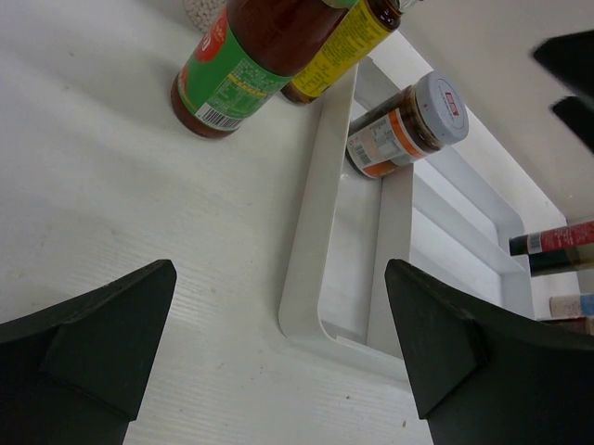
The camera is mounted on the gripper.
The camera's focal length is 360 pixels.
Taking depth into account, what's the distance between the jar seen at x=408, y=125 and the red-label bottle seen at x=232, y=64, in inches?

6.3

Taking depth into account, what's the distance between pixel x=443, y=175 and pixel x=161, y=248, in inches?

14.8

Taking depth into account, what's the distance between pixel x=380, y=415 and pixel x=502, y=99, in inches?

22.4

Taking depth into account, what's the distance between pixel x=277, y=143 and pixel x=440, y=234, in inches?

9.2

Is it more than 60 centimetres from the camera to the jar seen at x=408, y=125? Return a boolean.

false

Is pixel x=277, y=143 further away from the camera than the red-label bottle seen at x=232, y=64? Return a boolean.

true

